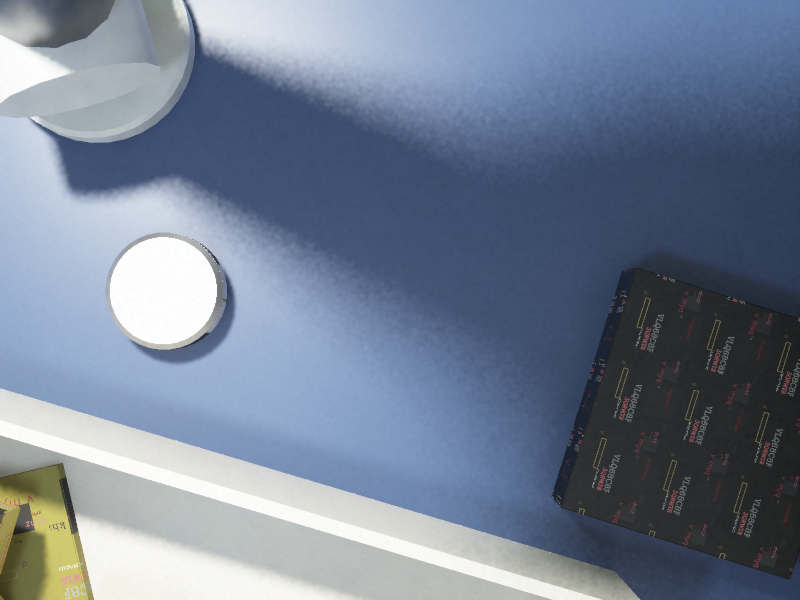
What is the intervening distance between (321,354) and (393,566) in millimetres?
165

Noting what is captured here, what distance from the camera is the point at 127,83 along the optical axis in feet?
3.19

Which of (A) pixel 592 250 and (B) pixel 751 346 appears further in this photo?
(A) pixel 592 250

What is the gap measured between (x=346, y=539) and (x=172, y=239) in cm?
25.5

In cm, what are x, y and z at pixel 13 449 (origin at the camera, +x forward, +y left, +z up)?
(109.1, 28.6, -11.1)

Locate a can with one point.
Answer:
(166, 291)

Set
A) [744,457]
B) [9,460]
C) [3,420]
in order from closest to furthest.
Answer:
[3,420] < [744,457] < [9,460]

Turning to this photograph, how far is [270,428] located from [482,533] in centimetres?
17.5

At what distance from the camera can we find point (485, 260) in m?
1.10

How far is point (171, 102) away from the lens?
108.1cm

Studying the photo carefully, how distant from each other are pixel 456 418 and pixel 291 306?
14.8cm

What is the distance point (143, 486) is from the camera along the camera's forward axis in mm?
1090

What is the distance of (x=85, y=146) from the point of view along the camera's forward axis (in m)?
1.10

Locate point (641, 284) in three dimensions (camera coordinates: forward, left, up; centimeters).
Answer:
(102.7, -16.8, 1.1)

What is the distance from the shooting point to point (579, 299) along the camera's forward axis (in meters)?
1.10

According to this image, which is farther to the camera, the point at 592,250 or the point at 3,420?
the point at 592,250

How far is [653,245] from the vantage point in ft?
3.60

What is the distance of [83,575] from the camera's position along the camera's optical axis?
42.25 inches
